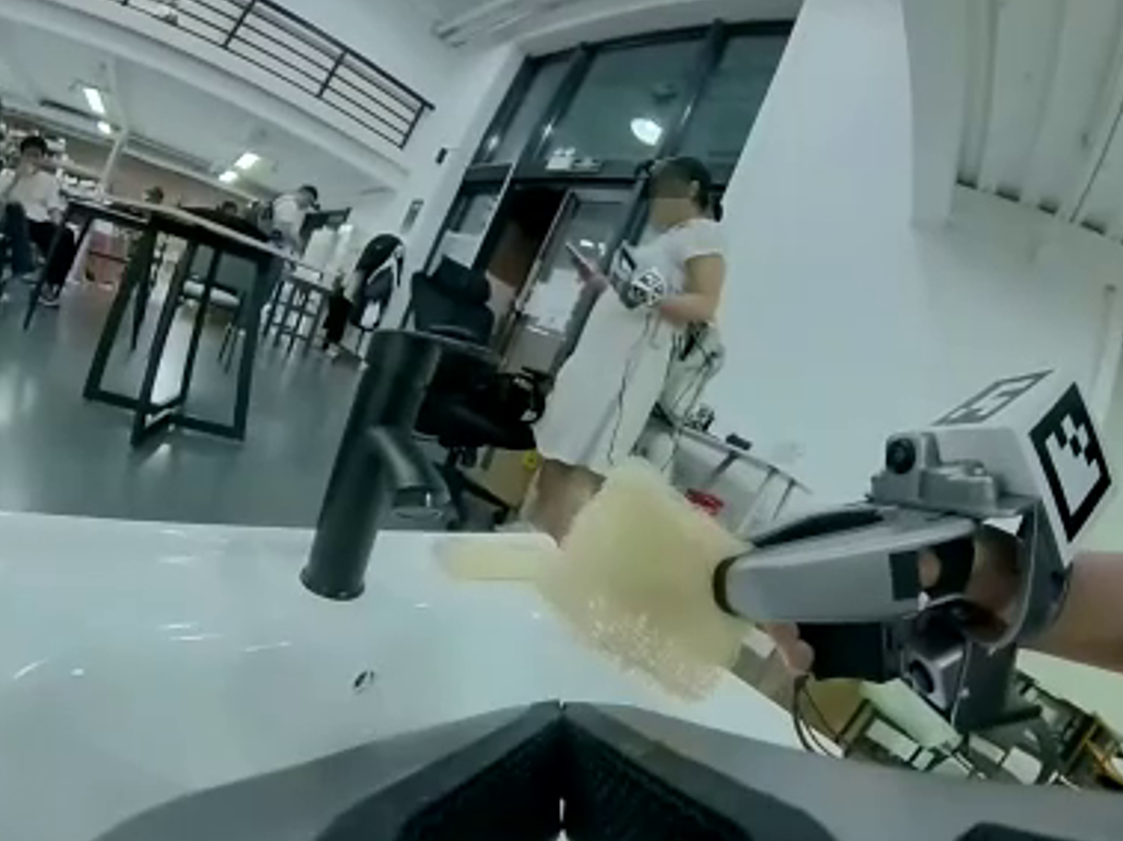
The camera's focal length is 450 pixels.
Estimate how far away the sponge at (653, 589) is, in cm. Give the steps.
Actual span: about 6.9 cm
Opposite edges: (604, 652), (711, 518)
Apparent span = sqrt((711 - 604)^2 + (652 - 518)^2) = 171 px
Distance = focal length * actual span / apparent span = 450 * 6.9 / 171 = 18.2 cm
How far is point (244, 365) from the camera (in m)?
1.447
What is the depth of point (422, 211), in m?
4.449
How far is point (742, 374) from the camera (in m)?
2.410
